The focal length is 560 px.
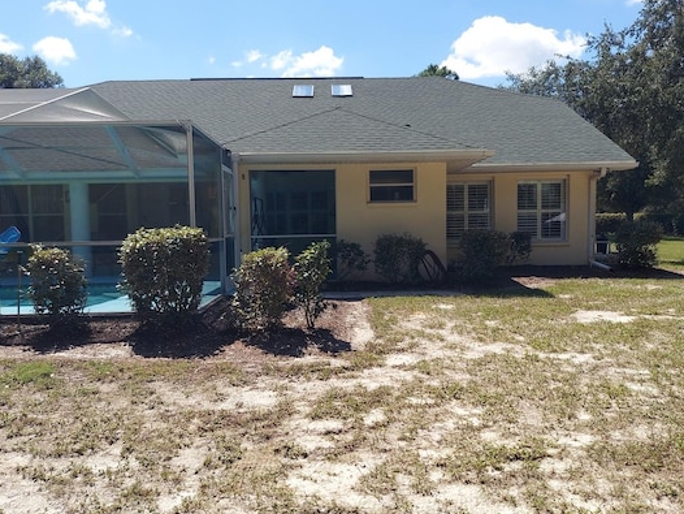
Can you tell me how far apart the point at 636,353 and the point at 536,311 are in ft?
7.56

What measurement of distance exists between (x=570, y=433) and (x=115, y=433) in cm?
327

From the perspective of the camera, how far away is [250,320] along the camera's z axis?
23.0 feet

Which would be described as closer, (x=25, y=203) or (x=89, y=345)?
(x=89, y=345)

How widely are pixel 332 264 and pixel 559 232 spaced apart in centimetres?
628

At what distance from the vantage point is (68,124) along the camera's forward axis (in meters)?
7.82

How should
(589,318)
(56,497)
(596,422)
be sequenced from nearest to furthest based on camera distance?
(56,497) < (596,422) < (589,318)

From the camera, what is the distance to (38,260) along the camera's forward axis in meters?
7.07

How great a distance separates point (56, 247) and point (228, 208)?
3.33 m

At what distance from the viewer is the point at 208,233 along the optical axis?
8.91 m

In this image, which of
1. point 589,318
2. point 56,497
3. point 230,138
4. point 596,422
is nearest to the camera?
point 56,497

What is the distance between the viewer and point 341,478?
3.38m

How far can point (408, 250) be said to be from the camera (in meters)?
11.1

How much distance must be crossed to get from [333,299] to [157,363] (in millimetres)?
4232

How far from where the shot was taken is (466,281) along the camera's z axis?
1138cm

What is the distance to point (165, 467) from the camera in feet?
11.6

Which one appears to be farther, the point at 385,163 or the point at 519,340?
the point at 385,163

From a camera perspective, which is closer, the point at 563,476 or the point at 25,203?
the point at 563,476

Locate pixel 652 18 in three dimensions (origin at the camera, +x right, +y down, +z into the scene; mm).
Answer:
(10071, -7731, 18149)

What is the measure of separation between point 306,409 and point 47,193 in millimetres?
10028

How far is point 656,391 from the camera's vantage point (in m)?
4.88

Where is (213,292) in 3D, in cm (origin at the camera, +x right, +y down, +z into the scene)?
(-212, 58, 924)

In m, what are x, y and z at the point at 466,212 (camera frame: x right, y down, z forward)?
(3.10, -1.10, 13.97)
